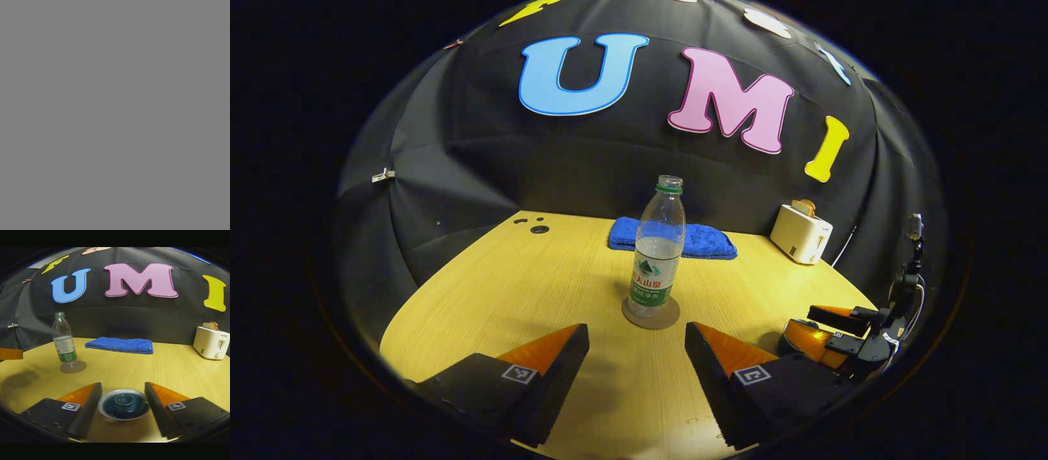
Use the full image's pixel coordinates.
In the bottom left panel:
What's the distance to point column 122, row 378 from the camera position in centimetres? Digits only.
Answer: 24.1
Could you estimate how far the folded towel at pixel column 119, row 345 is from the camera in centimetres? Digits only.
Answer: 45.4
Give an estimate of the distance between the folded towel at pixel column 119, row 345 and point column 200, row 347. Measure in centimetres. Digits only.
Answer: 38.8
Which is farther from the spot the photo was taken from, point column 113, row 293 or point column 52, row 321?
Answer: point column 52, row 321
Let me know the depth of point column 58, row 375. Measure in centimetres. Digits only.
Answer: 24.5
